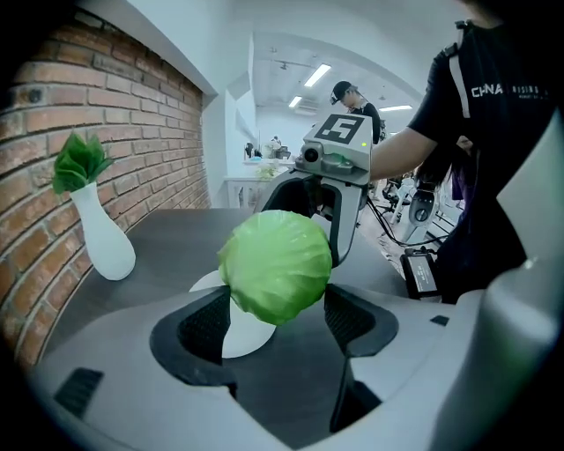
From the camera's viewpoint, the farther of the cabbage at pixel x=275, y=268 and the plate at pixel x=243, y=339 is the plate.
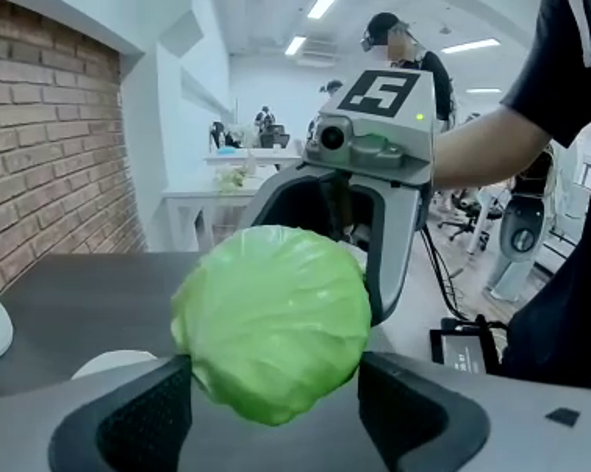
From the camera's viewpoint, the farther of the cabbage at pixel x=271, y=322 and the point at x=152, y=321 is the point at x=152, y=321.
